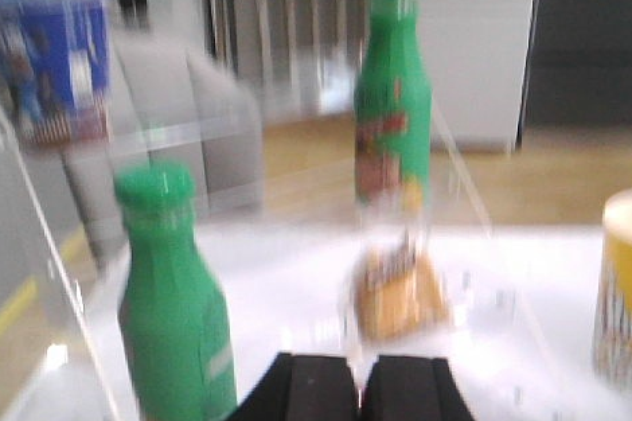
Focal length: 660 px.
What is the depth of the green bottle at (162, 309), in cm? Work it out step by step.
Actual span ≈ 6.3 cm
Opposite edges: (118, 318), (224, 298)
Span in the image = √((224 − 118)² + (318 − 298)²) = 108 px
Distance = focal length × actual span ÷ span in the image = 660 × 6.3 ÷ 108 = 38.5 cm
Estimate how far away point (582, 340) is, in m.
0.74
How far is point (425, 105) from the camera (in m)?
0.53
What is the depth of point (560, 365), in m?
0.70
